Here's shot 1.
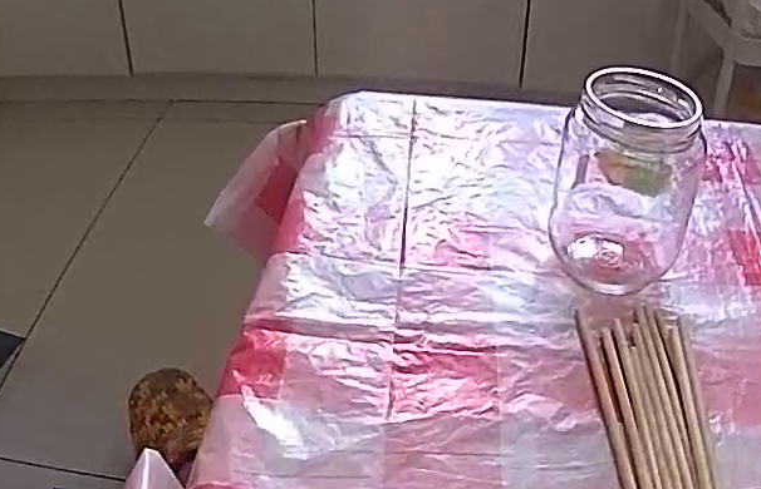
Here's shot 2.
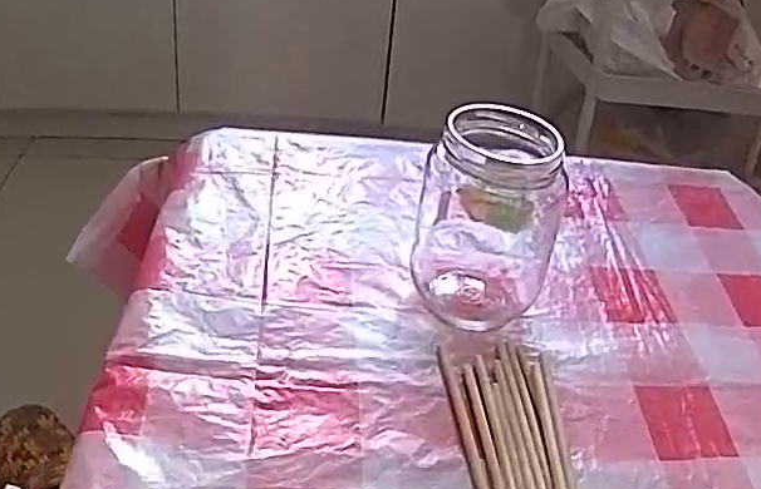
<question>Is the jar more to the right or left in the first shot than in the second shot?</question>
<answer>right</answer>
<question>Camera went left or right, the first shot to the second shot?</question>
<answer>right</answer>
